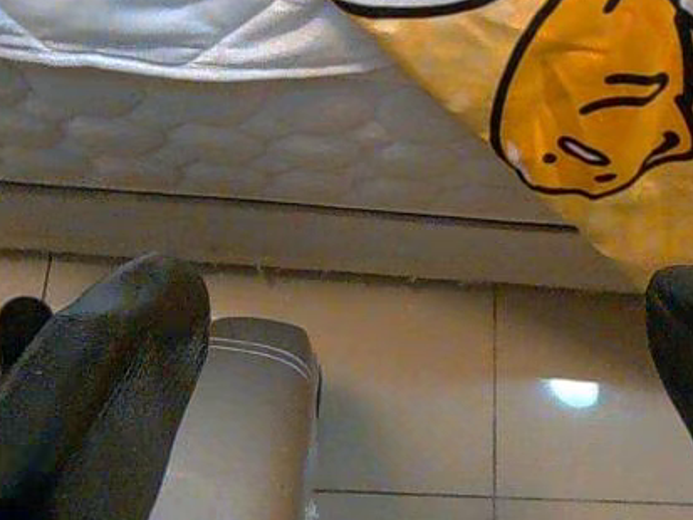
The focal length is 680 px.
camera depth of point (36, 54) ... 0.358 m.
farther from camera (point (145, 381) vs point (519, 96)) ... Point (519, 96).
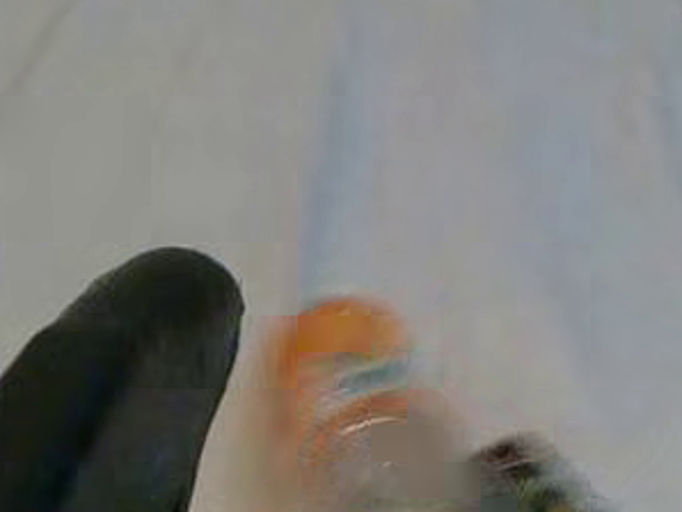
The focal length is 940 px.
camera depth of point (397, 69) ... 0.580 m.
farther from camera (the orange cap at pixel (337, 334) vs point (156, 101)) ... Point (156, 101).
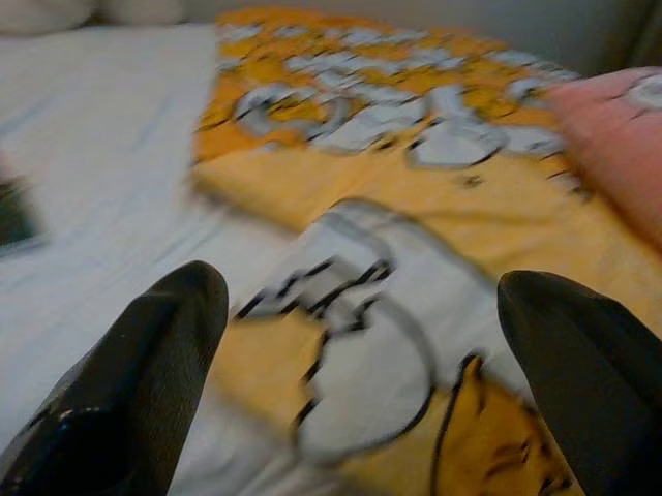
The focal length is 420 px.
camera depth of the yellow egg-print blanket at pixel (413, 340) ... 0.315 m.
farther from camera (point (478, 378) vs point (604, 304)) ... Point (478, 378).
